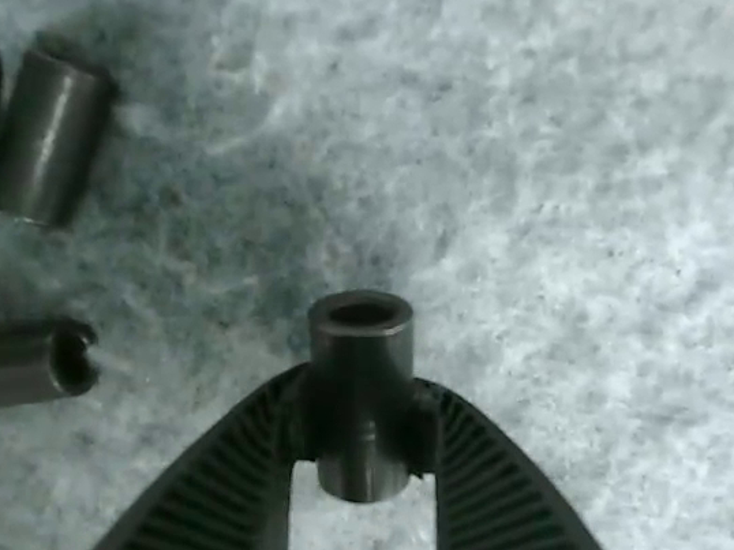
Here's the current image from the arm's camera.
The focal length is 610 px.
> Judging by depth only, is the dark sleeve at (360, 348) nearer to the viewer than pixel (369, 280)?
Yep
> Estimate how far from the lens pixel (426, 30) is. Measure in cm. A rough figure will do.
Around 13 cm
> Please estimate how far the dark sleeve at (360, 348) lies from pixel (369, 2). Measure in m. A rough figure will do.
Around 0.08 m
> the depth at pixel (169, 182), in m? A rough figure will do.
Around 0.15 m
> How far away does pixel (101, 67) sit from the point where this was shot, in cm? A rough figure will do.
Around 15 cm
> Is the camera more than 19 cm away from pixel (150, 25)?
Nope
